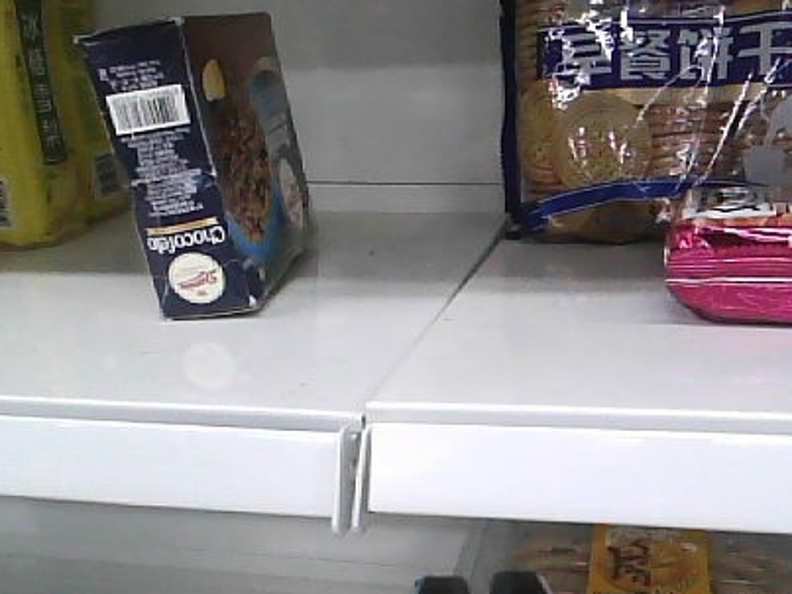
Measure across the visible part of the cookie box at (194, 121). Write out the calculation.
Physical size ≈ 11.8 cm
Edges: (172, 19), (237, 310)
Size in the image = √((237 − 172)² + (310 − 19)²) = 298 px
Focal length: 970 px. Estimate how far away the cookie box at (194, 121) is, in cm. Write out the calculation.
Depth = focal length × physical size / size in the image = 970 × 11.8 / 298 = 38.4 cm
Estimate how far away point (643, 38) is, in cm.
49.1
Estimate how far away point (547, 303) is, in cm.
42.2
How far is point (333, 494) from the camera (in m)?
0.320
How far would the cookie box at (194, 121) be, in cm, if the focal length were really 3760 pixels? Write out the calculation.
Depth = focal length × physical size / size in the image = 3760 × 11.8 / 298 = 148.9 cm
